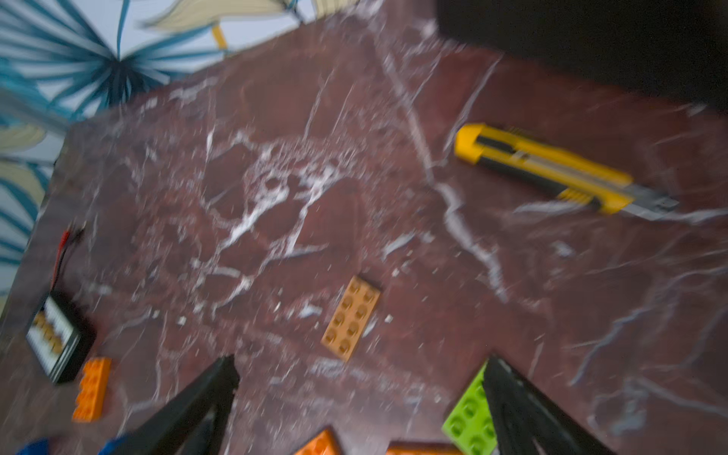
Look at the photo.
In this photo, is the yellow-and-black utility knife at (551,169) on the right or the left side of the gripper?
right
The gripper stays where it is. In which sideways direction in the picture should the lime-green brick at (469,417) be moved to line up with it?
left
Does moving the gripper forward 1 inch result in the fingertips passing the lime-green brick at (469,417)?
no
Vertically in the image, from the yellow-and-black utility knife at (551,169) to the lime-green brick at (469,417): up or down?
down
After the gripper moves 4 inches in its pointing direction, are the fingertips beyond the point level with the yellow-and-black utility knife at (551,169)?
no
